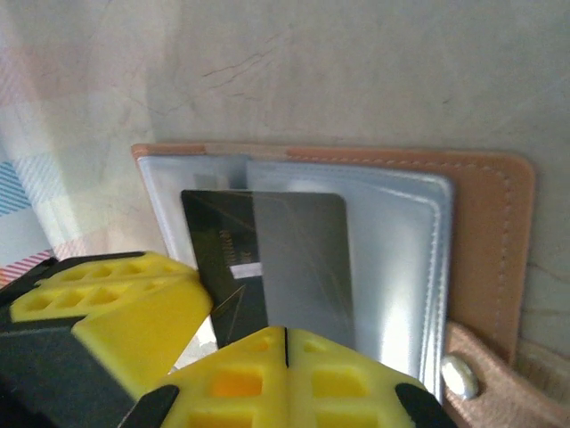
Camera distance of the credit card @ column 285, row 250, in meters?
~0.104 m.
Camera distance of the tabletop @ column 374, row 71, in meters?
~0.075 m.
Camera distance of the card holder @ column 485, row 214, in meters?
~0.068 m.
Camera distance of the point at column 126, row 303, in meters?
~0.107 m.
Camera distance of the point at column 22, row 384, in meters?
~0.107 m.
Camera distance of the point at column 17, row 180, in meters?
~0.615 m.
